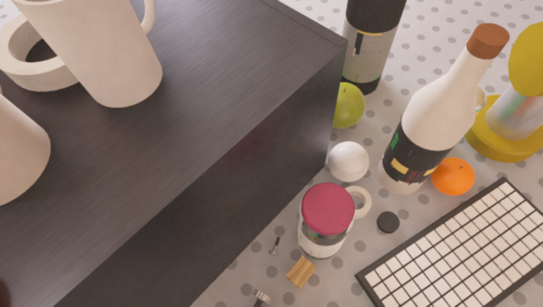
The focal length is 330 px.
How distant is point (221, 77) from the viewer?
0.325 metres

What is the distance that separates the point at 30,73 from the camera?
30.9 centimetres

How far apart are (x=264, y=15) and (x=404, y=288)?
0.410 meters

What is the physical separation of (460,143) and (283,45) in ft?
1.366

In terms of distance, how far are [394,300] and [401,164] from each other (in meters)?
0.190

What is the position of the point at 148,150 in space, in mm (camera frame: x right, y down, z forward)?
(-108, -3, 289)

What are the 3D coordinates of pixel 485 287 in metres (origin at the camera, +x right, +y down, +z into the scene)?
(0.298, 0.187, 0.456)

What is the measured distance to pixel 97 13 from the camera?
236 mm

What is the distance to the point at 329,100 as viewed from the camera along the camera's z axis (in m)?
0.395

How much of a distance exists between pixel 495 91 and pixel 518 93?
0.170 m

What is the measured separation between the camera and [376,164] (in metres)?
0.575

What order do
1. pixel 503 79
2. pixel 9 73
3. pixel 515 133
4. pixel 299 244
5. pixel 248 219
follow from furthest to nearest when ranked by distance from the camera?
pixel 503 79 > pixel 515 133 > pixel 299 244 > pixel 248 219 > pixel 9 73

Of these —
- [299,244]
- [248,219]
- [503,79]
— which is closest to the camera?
[248,219]

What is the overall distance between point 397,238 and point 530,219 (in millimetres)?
200

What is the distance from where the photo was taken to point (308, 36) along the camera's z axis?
0.346 m

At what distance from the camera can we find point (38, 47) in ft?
1.187

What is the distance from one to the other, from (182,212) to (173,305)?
205 millimetres

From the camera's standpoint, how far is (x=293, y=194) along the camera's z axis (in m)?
0.535

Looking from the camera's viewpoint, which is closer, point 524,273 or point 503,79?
point 524,273

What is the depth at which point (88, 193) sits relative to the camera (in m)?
0.272

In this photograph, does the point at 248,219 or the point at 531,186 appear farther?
the point at 531,186

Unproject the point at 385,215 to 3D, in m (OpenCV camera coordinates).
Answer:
(0.181, 0.098, 0.519)
